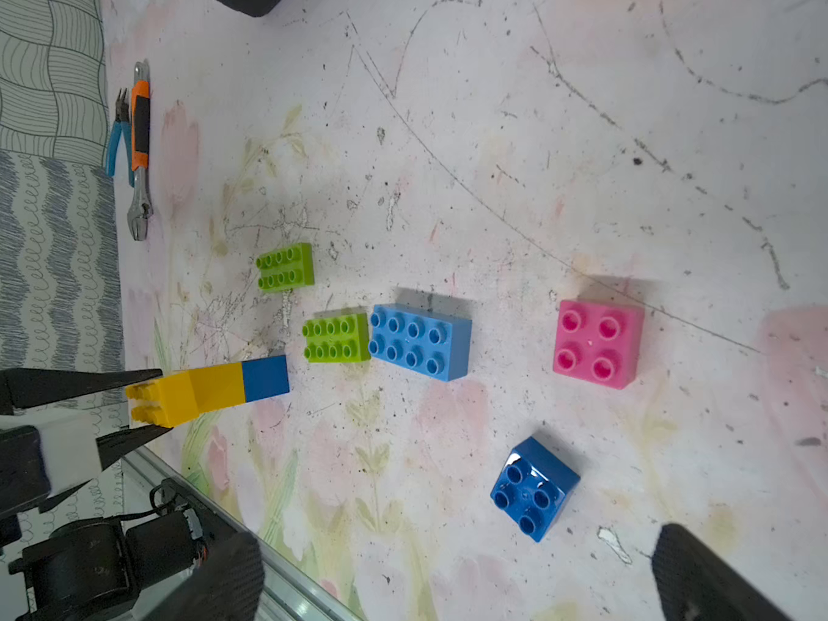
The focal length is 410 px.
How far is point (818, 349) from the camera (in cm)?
14.8
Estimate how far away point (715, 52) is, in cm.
16.0
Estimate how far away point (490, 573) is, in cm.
24.3
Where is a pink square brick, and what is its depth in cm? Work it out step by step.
Location: (599, 330)
Edges: (557, 338), (638, 349)
Size in the image = sqrt((638 - 557)^2 + (349 - 338)^2) = 82 px
Physical size ≈ 3.4 cm
Depth = focal length * physical size / size in the image = 410 * 3.4 / 82 = 17.0 cm
